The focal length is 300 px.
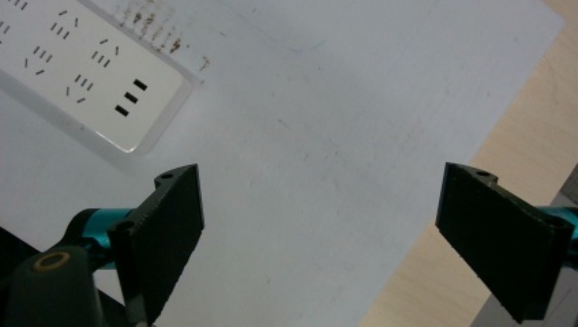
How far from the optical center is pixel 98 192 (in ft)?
0.93

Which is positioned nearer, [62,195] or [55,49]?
[55,49]

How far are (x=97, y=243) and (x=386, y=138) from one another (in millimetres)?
274

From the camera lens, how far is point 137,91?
0.843 ft

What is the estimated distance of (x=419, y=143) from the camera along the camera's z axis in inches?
11.88

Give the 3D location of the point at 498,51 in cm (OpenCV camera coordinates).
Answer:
(21.8, -11.7, 30.6)

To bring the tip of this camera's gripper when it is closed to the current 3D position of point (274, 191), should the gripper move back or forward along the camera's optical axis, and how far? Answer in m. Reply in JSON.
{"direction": "forward", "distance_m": 0.182}

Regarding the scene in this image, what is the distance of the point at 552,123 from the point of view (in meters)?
0.31

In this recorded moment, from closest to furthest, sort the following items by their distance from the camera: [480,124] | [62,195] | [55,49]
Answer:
[55,49] → [62,195] → [480,124]

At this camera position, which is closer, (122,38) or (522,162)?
(122,38)

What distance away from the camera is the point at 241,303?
0.29 metres

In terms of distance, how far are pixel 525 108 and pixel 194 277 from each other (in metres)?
0.38

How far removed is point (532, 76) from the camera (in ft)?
1.02

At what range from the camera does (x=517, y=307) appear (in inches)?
2.76

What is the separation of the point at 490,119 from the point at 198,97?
298 millimetres

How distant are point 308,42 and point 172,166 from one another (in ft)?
0.60

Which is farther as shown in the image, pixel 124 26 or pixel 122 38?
pixel 124 26

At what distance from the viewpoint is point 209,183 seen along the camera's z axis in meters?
0.29

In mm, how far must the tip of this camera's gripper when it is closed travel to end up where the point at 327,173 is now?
187

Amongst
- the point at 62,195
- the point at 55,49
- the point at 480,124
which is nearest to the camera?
the point at 55,49

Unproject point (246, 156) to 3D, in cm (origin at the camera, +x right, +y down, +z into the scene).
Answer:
(-4.2, -0.7, 29.2)

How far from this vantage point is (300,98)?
0.966 ft

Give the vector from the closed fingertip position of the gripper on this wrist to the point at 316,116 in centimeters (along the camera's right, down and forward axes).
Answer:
(1.9, -5.3, 18.3)

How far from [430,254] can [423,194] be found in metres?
0.06

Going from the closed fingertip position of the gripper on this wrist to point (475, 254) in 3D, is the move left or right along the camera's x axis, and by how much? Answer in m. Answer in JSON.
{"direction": "right", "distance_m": 0.045}

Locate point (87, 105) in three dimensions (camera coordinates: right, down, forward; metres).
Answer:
(-0.174, -0.050, 0.255)

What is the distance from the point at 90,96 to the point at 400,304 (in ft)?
1.17
